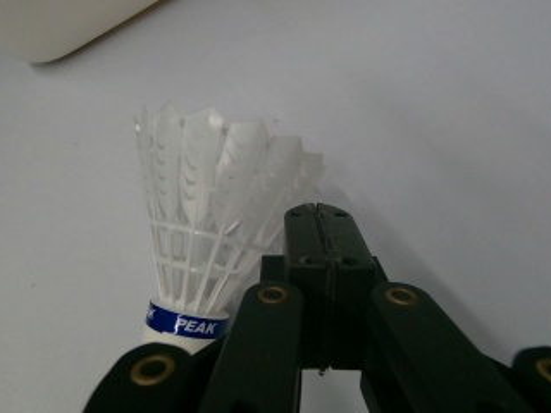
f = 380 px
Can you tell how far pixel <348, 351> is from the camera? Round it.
Approx. 3 in
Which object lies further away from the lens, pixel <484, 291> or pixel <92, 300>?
Pixel <92, 300>
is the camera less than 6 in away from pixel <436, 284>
Yes
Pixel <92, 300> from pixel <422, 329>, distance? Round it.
Approx. 5 in
